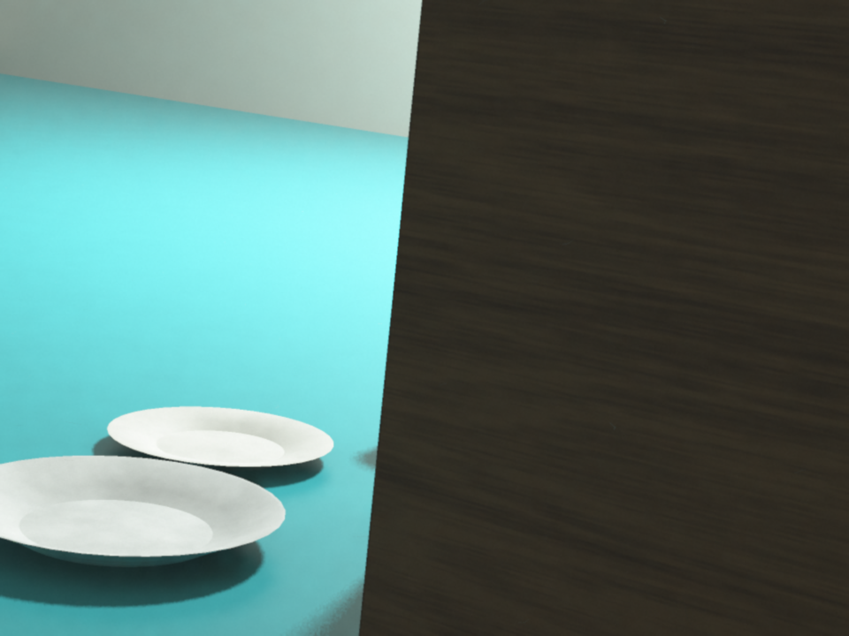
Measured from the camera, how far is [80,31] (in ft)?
19.52

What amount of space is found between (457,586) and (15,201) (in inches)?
84.18

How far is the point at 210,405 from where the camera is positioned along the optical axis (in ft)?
5.32

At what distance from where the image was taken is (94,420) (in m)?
1.53

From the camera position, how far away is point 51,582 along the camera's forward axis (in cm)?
111.2

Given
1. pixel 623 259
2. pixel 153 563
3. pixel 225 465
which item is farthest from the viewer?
pixel 225 465

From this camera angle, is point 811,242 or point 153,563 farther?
point 153,563

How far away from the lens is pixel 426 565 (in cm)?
90.0

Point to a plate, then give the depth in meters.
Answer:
[220,437], 1.496 meters

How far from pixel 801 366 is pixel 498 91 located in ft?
0.67

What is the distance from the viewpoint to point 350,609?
1118mm

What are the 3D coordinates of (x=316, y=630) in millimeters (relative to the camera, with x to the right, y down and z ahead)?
(-68, 196, 1076)

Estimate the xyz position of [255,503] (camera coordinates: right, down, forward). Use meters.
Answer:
(-0.125, 0.137, 1.264)

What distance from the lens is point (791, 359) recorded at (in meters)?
0.78

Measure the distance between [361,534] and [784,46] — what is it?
2.033ft

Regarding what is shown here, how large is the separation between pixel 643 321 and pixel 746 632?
153 mm

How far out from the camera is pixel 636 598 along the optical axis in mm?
834
